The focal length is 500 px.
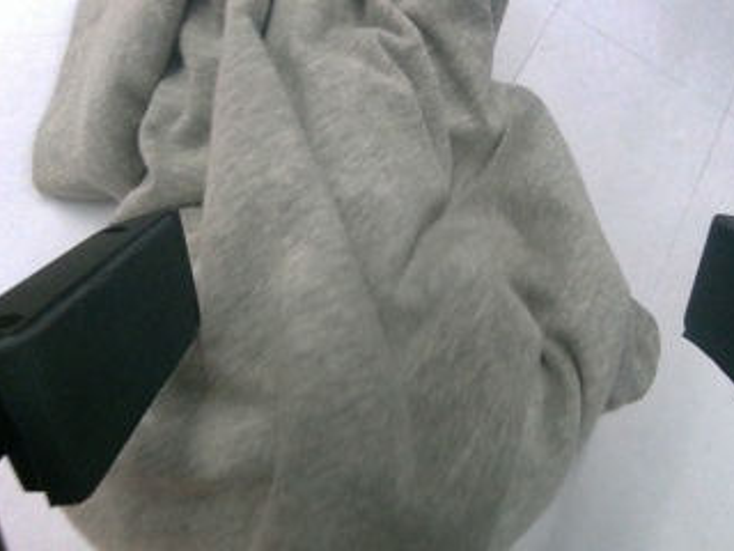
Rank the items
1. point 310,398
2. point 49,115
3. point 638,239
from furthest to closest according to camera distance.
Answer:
1. point 638,239
2. point 49,115
3. point 310,398

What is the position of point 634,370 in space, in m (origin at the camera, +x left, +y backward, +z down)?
(-0.074, -0.132, 0.026)

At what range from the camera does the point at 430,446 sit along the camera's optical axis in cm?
9.5

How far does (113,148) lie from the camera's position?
155 mm

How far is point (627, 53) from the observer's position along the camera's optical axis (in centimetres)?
21.7

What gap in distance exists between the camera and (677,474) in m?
0.176

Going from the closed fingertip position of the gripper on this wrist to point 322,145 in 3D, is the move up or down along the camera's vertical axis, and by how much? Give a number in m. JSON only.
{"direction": "up", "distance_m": 0.024}

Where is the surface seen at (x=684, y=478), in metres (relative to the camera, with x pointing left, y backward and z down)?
(-0.119, -0.176, 0.076)

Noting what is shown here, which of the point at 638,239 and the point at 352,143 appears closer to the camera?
the point at 352,143

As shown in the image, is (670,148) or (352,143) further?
(670,148)

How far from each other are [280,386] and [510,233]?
0.283 feet

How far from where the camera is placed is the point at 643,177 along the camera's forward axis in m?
0.203

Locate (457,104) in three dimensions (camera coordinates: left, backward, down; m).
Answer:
(-0.027, -0.143, -0.050)

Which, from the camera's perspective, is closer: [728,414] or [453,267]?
[453,267]

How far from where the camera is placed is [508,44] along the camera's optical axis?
21.1cm

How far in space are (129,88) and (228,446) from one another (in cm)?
10.5

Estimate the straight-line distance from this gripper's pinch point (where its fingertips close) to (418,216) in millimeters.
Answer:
14

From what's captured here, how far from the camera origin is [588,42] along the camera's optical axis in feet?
0.708

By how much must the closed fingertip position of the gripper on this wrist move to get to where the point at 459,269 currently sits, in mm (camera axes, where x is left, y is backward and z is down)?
(-8, -7, 3)

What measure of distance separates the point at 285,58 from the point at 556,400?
0.345 feet

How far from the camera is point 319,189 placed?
97 millimetres

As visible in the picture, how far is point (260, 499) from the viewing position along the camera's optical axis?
0.103 metres

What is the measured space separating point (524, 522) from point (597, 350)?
4.5 cm

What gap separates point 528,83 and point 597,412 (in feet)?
0.480

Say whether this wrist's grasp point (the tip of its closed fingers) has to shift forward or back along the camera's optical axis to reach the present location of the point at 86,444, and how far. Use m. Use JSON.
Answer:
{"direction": "back", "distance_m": 0.041}

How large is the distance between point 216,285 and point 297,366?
0.077 ft

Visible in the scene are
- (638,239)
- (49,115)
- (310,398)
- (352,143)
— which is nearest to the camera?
(310,398)
